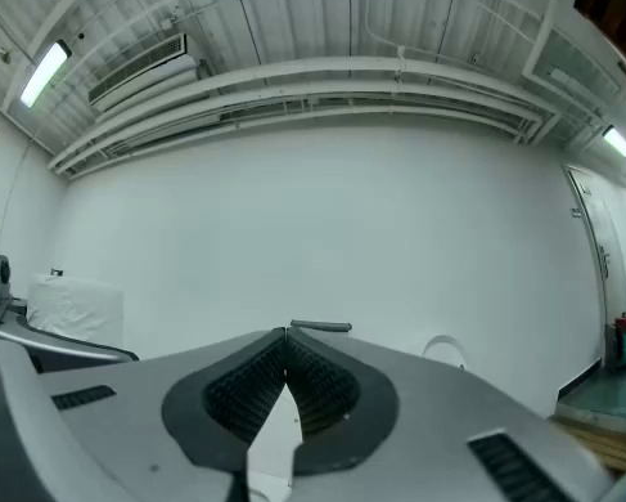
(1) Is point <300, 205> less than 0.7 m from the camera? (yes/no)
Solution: No.
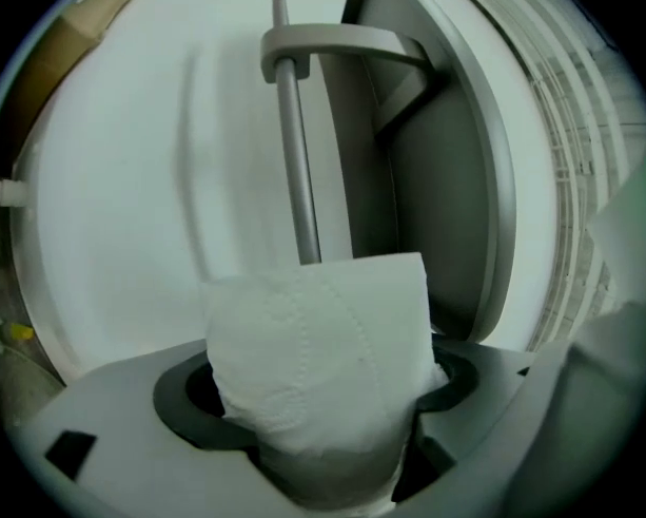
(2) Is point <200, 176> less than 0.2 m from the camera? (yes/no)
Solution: Yes.
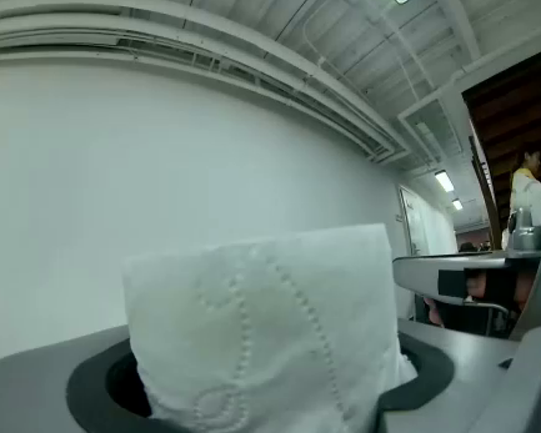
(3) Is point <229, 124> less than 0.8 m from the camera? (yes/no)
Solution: No.
